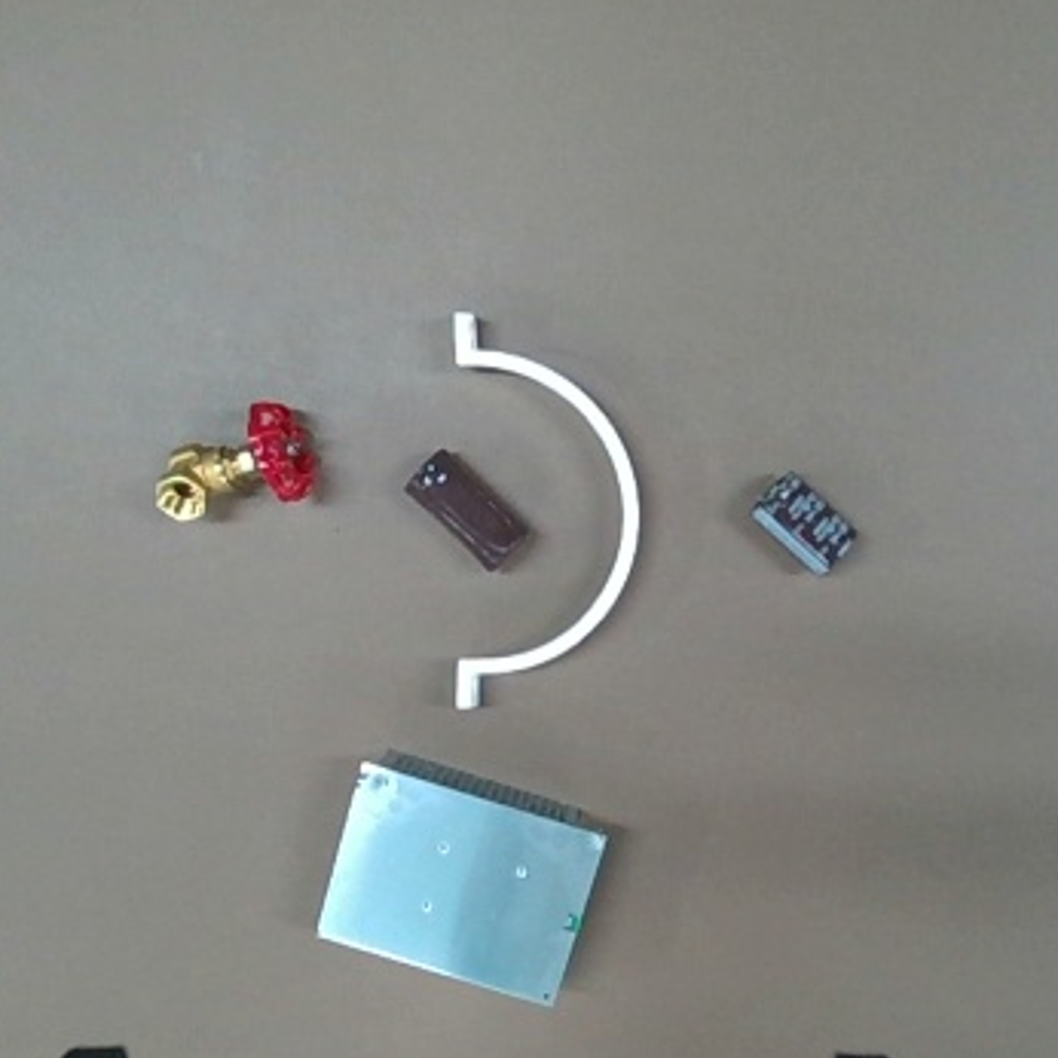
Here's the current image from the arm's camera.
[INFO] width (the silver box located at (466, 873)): 12.9 centimeters
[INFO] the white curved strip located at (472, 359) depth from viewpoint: 58.4 centimeters
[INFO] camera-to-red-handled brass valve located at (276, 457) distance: 57.2 centimeters
